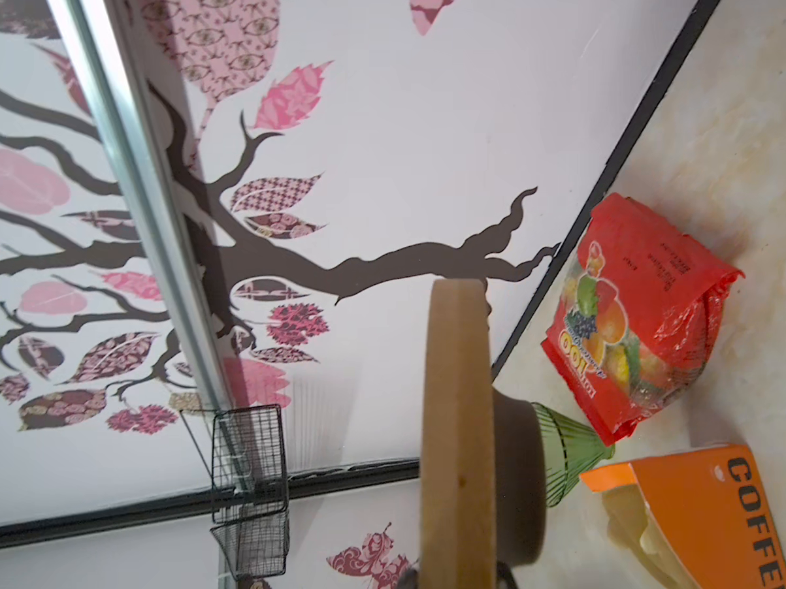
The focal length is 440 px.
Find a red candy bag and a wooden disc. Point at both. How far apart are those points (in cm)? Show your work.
Red candy bag: pixel (645, 285), depth ≈ 32.9 cm
Wooden disc: pixel (458, 511), depth ≈ 7.1 cm
Difference across the image ≈ 15.5 cm
Depth difference = 32.9 - 7.1 = 25.8 cm
Total distance = sqrt(difference across the image^2 + depth difference^2) = sqrt(15.5^2 + 25.8^2) = 30.1 cm
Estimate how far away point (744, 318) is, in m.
0.314
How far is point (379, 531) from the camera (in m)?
0.948
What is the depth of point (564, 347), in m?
0.444
